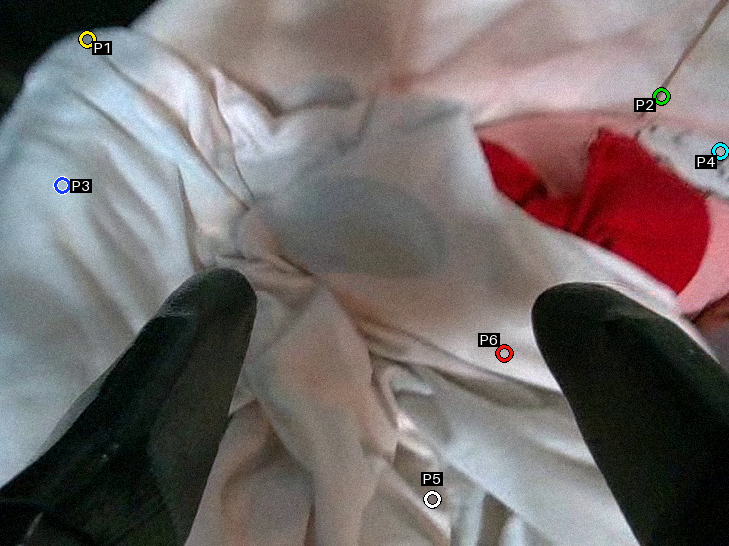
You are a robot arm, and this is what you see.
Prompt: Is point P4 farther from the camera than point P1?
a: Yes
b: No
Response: a

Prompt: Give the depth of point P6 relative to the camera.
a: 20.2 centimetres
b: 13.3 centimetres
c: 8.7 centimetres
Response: b

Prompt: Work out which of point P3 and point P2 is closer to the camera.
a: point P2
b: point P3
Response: b

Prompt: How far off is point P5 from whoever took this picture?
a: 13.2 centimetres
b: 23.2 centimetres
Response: a

